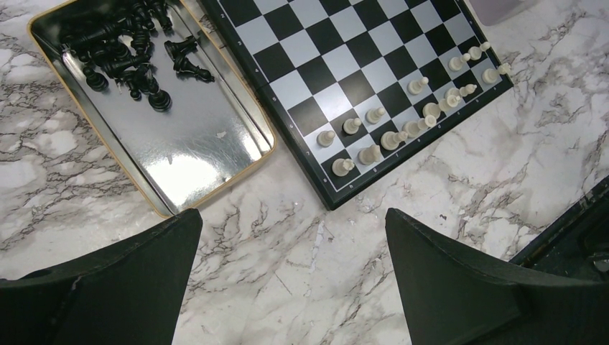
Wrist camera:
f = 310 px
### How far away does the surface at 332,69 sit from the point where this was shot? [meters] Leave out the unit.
0.326

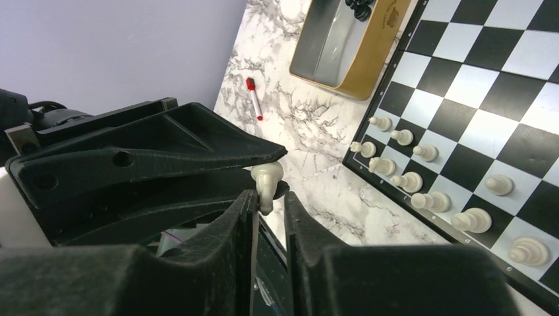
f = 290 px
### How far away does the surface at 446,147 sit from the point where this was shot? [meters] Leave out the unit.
0.254

